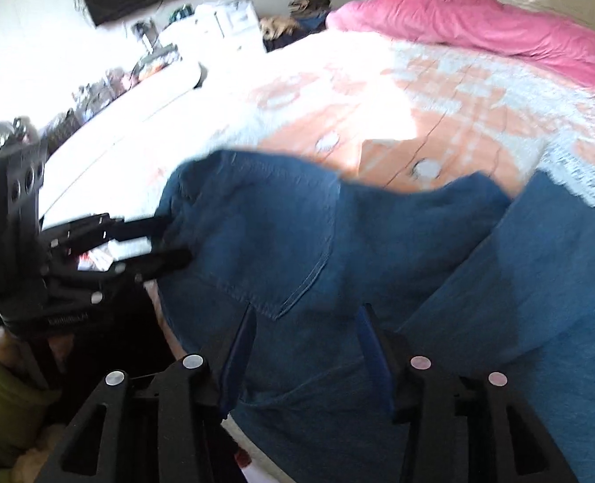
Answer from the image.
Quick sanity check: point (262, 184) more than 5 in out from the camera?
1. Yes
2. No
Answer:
1
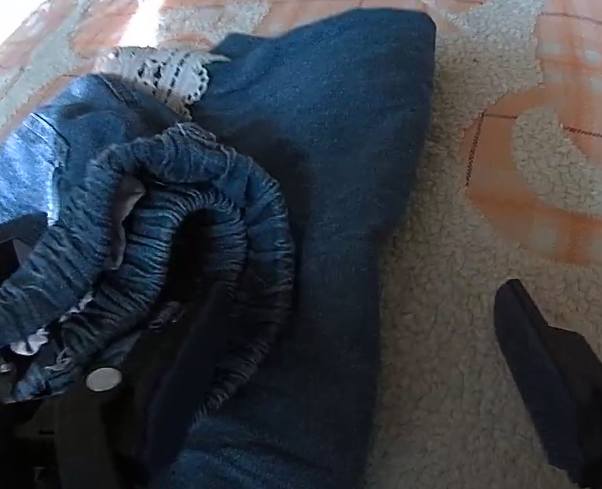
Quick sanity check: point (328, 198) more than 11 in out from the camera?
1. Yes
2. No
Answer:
2
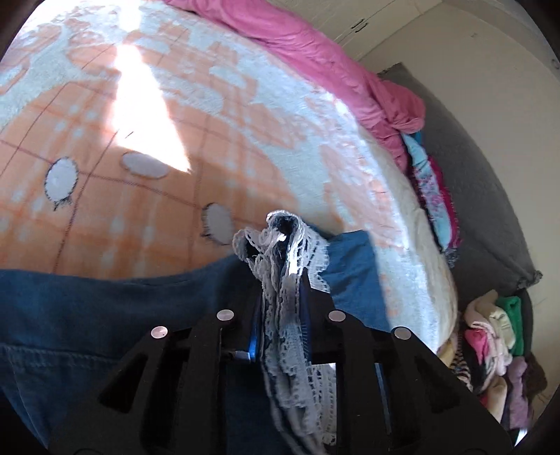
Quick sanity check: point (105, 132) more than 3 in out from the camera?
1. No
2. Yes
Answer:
2
